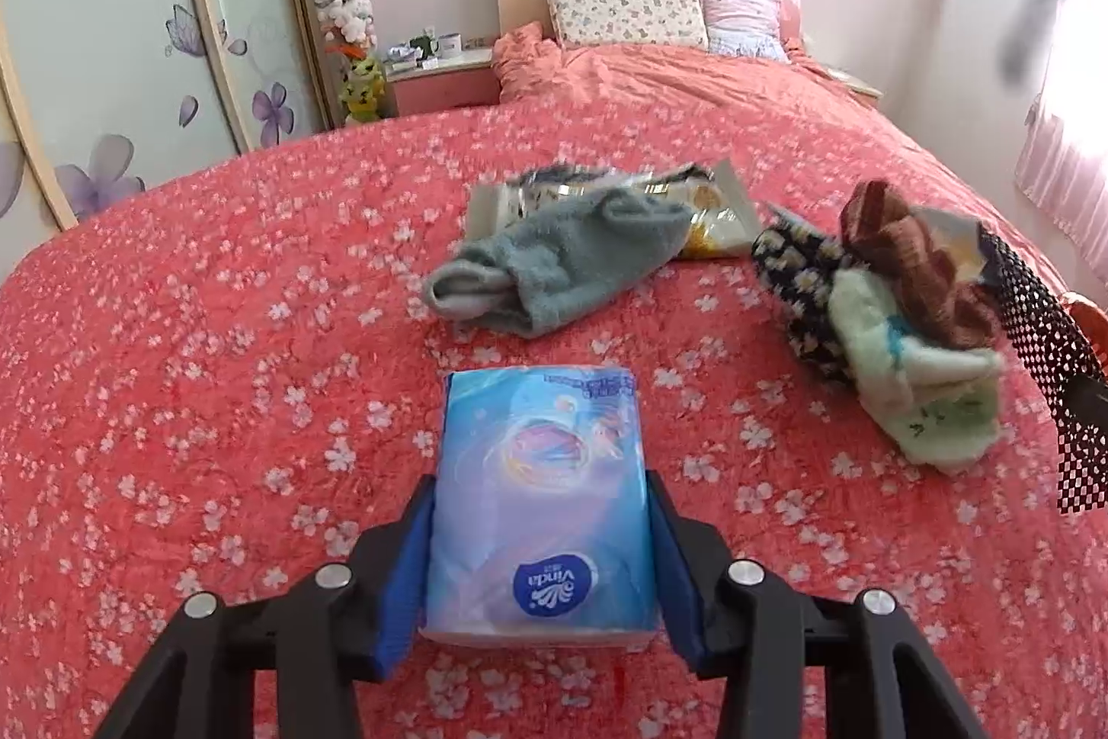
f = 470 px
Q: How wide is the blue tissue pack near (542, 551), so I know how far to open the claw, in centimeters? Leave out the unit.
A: 5
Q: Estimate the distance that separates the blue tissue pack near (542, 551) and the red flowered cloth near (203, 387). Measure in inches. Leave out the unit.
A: 7
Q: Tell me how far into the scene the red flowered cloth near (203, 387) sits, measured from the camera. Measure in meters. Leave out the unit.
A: 0.17
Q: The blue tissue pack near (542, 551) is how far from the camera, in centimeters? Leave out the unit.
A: 10
